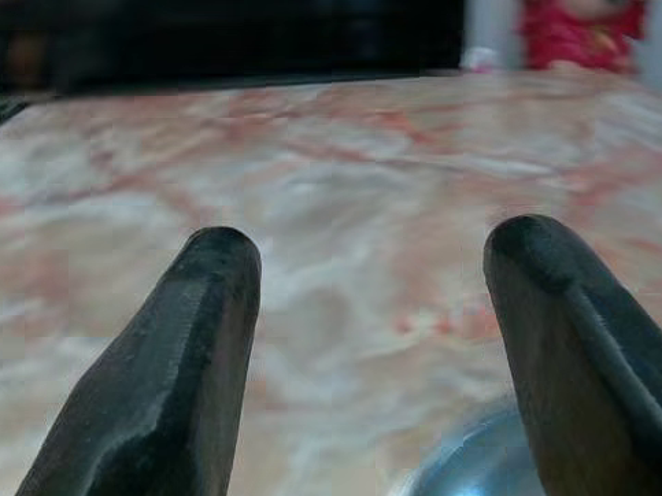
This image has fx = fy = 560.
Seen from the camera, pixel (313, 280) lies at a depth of 37.4 cm.
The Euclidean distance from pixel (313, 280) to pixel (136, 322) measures 30.4 cm.
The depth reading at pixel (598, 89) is 80.3 cm.
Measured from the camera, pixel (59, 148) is 62.6 cm away.
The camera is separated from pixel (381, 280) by 37.0 cm.
